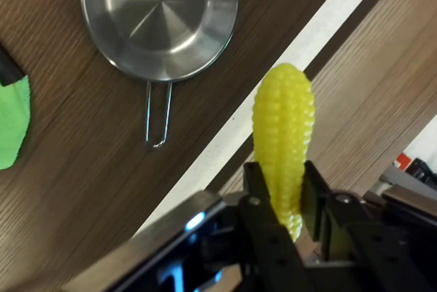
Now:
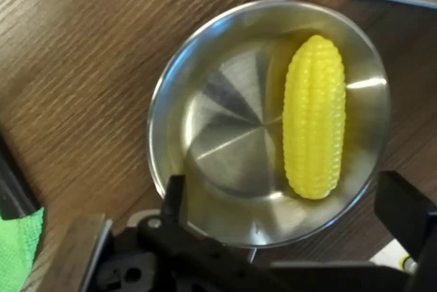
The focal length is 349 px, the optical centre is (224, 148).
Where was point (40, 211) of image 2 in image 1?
[26, 77]
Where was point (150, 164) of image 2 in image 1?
[92, 36]
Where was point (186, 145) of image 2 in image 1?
[111, 20]
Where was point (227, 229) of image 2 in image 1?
[150, 73]
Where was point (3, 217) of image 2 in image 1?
[2, 84]
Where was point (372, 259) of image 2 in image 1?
[254, 88]
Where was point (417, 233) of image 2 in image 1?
on the gripper
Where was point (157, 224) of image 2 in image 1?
on the gripper
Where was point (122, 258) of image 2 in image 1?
on the gripper
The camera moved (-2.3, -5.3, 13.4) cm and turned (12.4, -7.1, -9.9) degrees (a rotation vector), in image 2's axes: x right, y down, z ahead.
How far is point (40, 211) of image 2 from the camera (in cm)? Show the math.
Same point in image 1: (26, 77)
Lens distortion: small
Corrected for the turn = (26, 77) rotated by (-12.4, 7.1, 9.9) degrees = (92, 128)
Disparity in y = 128 − 211 = -83 px
Pixels from centre = 128 − 148 = -20 px
Depth = (focal length × move down − pixels from centre × move ahead) ÷ disparity = (349 × (-5.3) − (-20) × 13.4) ÷ (-83) = (-1849.7 − (-268)) ÷ (-83) = -1581.7 ÷ (-83) = 19.1 cm
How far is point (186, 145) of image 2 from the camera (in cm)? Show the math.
Same point in image 1: (111, 20)
Lens distortion: small
Corrected for the turn = (111, 20) rotated by (-12.4, 7.1, 9.9) degrees = (177, 90)
Disparity in y = 90 − 145 = -55 px
Pixels from centre = 90 − 148 = -58 px
Depth = (focal length × move down − pixels from centre × move ahead) ÷ disparity = (349 × (-5.3) − (-58) × 13.4) ÷ (-55) = (-1849.7 − (-777.2)) ÷ (-55) = -1072.5 ÷ (-55) = 19.5 cm
